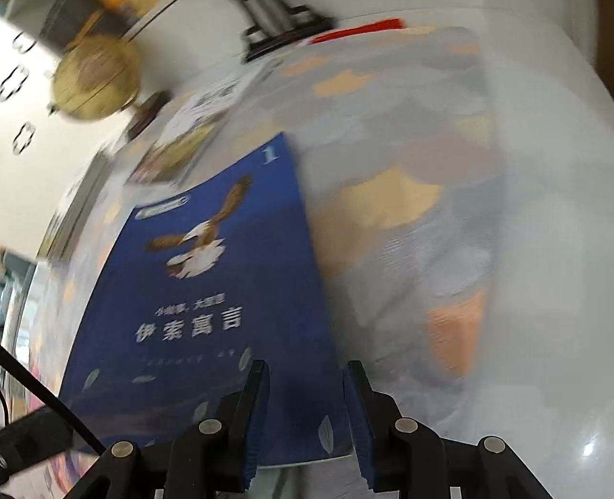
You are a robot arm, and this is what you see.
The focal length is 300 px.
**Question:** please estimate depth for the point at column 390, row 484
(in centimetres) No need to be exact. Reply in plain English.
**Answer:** The estimated depth of the point at column 390, row 484 from the camera is 6 centimetres.

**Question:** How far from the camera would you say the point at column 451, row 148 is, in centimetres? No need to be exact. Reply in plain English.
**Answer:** In this image, the depth of the point at column 451, row 148 is roughly 16 centimetres.

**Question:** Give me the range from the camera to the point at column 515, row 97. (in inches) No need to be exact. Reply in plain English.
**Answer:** The point at column 515, row 97 has a depth from the camera of 6 inches.

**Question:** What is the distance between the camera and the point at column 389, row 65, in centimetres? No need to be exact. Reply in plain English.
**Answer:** From the viewpoint of this photo, the point at column 389, row 65 is 22 centimetres away.

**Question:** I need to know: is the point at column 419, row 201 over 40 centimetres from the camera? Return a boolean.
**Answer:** False

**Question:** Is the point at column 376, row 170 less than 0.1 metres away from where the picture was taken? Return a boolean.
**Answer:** False

